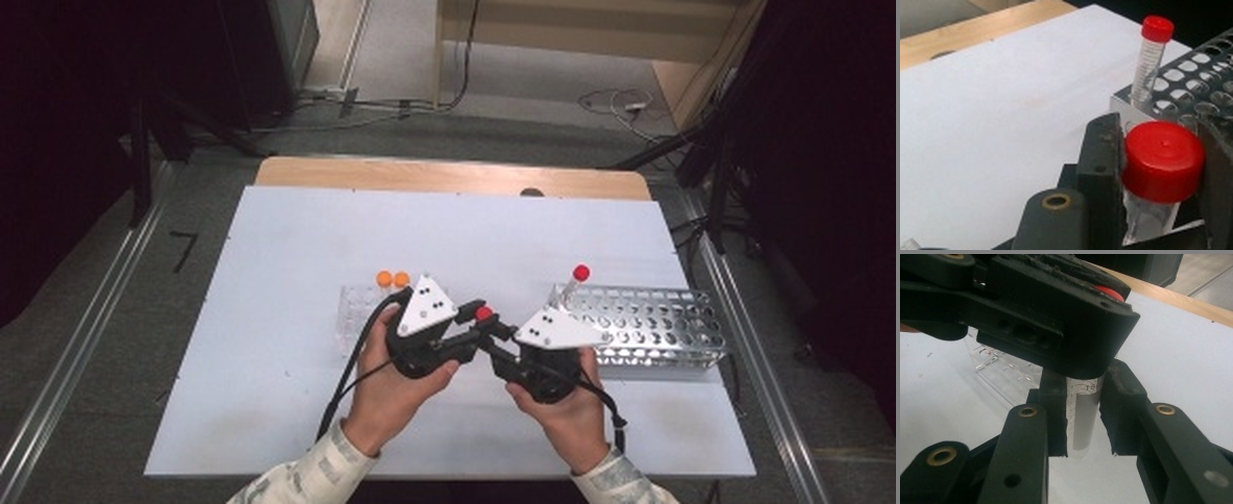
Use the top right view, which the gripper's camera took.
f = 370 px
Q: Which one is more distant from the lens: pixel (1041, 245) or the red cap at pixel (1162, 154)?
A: the red cap at pixel (1162, 154)
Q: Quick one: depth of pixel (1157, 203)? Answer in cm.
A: approximately 9.5 cm
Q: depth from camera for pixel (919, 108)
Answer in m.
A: approximately 0.379 m
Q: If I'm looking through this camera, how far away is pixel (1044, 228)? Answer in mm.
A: approximately 66 mm
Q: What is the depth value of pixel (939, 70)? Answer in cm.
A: approximately 43.5 cm
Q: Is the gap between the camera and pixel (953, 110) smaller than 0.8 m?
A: yes
